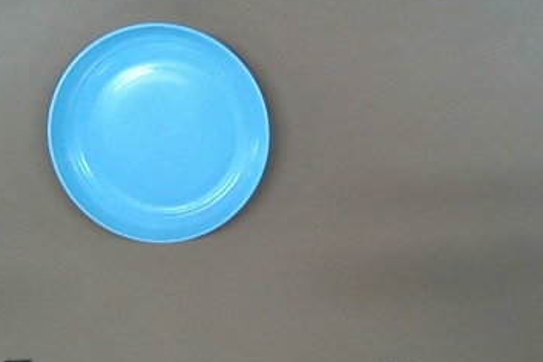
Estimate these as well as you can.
- I'm curious, is the blue plate at 160,129 narrower than 9.5 cm? Answer in JSON.
- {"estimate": false}
- In which horizontal direction must the blue plate at 160,129 be translated to be centred in the frame? Answer in JSON.
- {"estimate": "right"}
